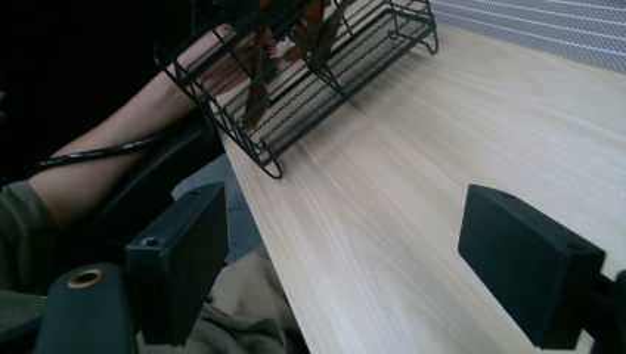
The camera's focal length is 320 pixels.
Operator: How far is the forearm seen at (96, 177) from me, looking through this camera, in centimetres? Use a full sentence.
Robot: The forearm seen at (96, 177) lies at roughly 38.0 cm from the camera.
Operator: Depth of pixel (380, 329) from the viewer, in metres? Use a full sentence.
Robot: From the lens, pixel (380, 329) is about 0.192 m away.
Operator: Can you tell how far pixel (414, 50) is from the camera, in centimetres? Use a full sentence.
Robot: The range from the camera to pixel (414, 50) is 32.5 cm.
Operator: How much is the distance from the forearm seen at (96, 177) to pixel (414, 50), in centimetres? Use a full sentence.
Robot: A string stretched from the forearm seen at (96, 177) to pixel (414, 50) would measure 38.7 cm.
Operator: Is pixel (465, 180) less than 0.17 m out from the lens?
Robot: No
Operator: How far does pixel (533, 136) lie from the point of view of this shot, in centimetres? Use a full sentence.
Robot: Pixel (533, 136) appears at a camera distance of 21.0 cm.
